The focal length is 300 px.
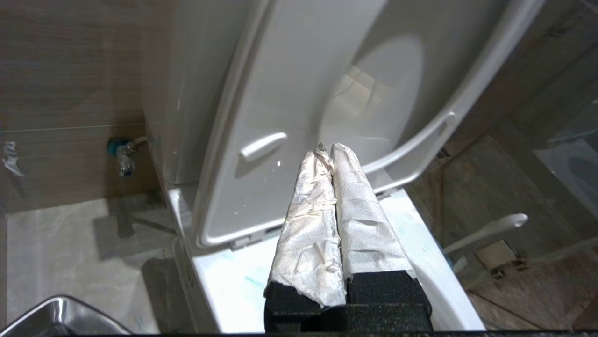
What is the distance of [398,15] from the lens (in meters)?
0.29

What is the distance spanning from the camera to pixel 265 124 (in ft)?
0.91

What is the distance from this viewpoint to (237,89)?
0.24 m

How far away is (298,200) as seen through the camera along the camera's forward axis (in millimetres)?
100

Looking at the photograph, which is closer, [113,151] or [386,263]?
[386,263]

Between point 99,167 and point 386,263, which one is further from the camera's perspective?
point 99,167

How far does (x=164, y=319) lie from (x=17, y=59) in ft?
1.87

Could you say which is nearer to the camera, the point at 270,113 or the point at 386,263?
the point at 386,263

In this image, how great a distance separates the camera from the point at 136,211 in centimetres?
82.3

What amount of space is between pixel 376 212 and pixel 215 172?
0.22 metres

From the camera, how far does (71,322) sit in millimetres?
413

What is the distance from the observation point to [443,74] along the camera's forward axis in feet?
1.29

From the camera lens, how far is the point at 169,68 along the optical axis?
0.27m

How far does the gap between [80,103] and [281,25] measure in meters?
0.50

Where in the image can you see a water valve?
[122, 152]

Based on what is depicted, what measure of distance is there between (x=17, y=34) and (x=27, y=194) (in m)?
0.39

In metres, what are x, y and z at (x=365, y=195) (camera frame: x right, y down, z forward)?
(0.022, 0.008, 0.098)

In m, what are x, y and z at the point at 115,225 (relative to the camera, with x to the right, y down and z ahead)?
(-0.471, 0.143, 0.776)
